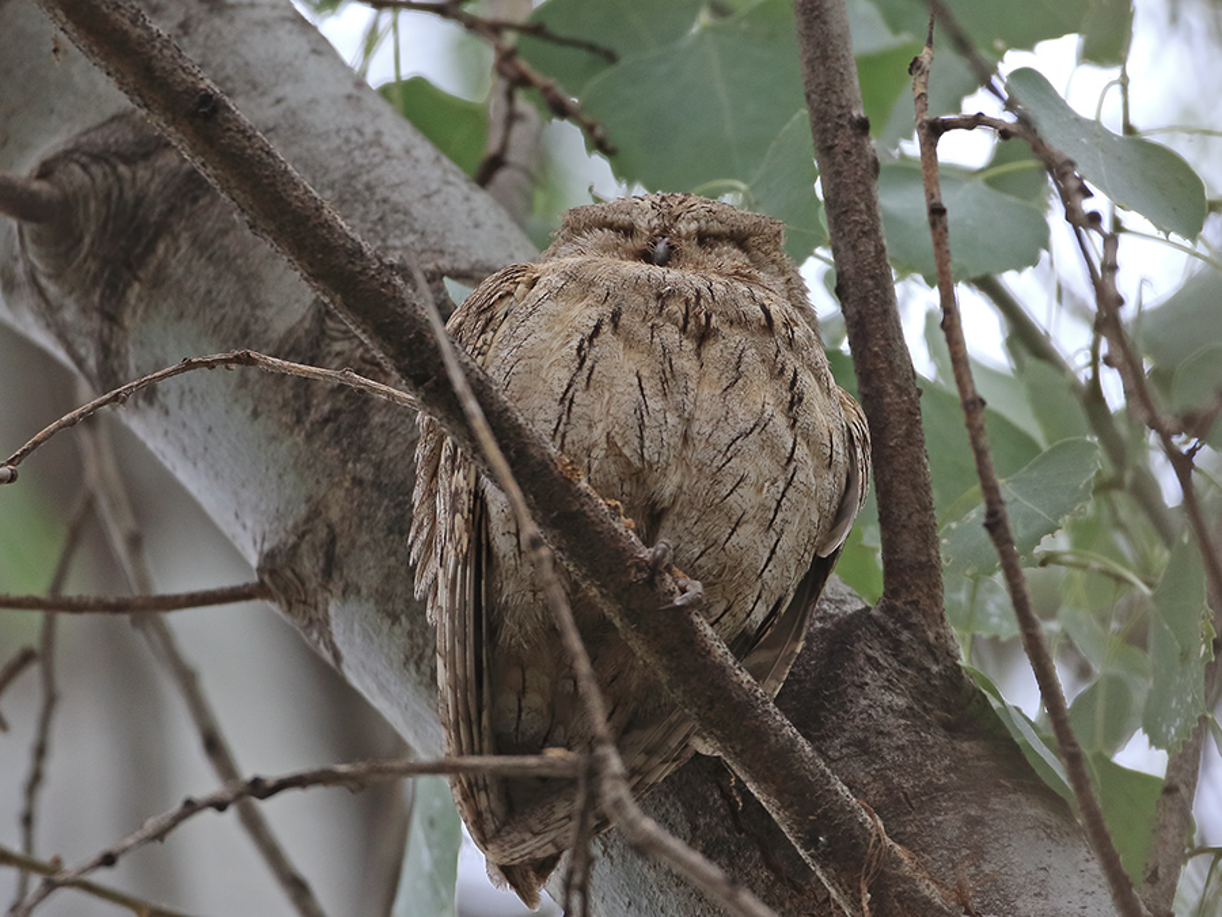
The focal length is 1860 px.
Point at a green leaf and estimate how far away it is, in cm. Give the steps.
Pixel: (1177, 650)
Edge pixels: (1169, 750), (1186, 533)
Span in the image = √((1186 − 1169)² + (750 − 533)²) = 218 px
Physical span ≈ 6.0 cm
Distance = focal length × physical span ÷ span in the image = 1860 × 6.0 ÷ 218 = 51.2 cm
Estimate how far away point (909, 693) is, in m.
0.511
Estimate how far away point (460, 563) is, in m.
0.501
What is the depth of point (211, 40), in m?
0.621
